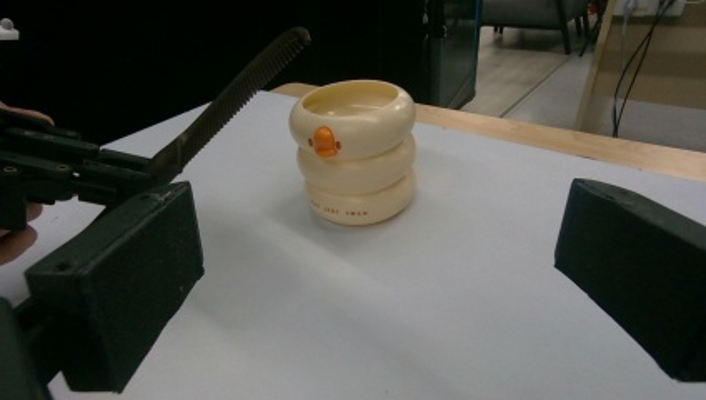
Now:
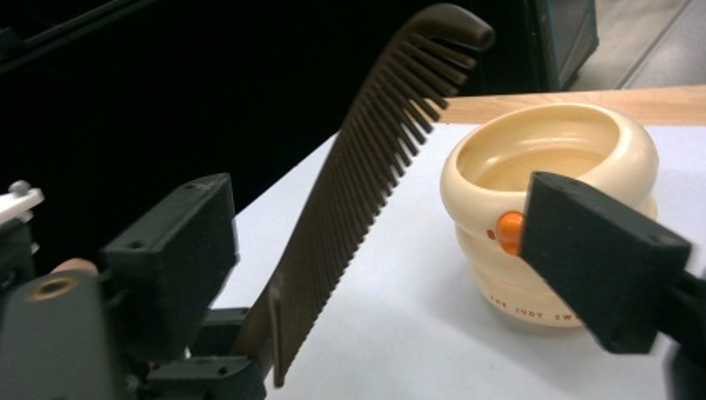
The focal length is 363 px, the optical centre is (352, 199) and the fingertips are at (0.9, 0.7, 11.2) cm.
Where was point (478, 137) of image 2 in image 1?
[320, 93]
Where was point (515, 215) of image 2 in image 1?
[325, 129]
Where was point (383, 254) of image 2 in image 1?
[247, 181]
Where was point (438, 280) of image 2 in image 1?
[282, 199]
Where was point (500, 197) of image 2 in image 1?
[319, 118]
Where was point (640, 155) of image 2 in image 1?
[400, 108]
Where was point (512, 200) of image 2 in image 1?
[325, 121]
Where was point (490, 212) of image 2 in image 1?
[312, 127]
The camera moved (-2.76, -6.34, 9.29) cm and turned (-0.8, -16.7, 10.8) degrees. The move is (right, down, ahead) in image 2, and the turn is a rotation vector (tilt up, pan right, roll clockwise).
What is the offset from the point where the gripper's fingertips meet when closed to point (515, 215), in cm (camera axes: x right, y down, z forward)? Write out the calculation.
Match in image 1: (325, 129)
Lens distortion: small
Corrected for the turn = (325, 129) rotated by (0.8, 16.7, -10.8) degrees = (418, 119)
Disparity in x = 418 − 515 = -97 px
Pixels from centre = 418 − 352 = 66 px
Depth = (focal length × move right − pixels from centre × move ahead) / disparity = (363 × (-2.76) − 66 × 9.29) / (-97) = (-1001.88 − 613.14) / (-97) = -1615.02 / (-97) = 16.6 cm
Right of the camera = (x − centre x) × depth / focal length = (515 − 352) × 16.6 / 363 = 7.5 cm
Down from the camera = (y − centre y) × depth / focal length = (215 − 199) × 16.6 / 363 = 0.7 cm
Offset = (right, down, depth) − fingertips = (7.5, 0.7, 16.6) − (0.9, 0.7, 11.2) = (6.6, 0.0, 5.4) cm
If I closed now, would that point be between the fingertips? no
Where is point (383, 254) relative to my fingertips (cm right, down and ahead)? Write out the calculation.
Match in image 1: (247, 181)
Lens distortion: small
Corrected for the turn = (247, 181) rotated by (0.8, 16.7, -10.8) degrees = (353, 186)
Disparity in y = 186 − 254 = -68 px
Pixels from centre = 186 − 199 = -13 px
Depth = (focal length × move down − pixels from centre × move ahead) / disparity = (363 × (-6.34) − (-13) × 9.29) / (-68) = (-2301.42 − (-120.77)) / (-68) = -2180.65 / (-68) = 32.1 cm
Right of the camera = (x − centre x) × depth / focal length = (383 − 352) × 32.1 / 363 = 2.7 cm
Down from the camera = (y − centre y) × depth / focal length = (254 − 199) × 32.1 / 363 = 4.9 cm
Offset = (right, down, depth) − fingertips = (2.7, 4.9, 32.1) − (0.9, 0.7, 11.2) = (1.8, 4.2, 20.9) cm
If I closed now, would that point be between the fingertips? no
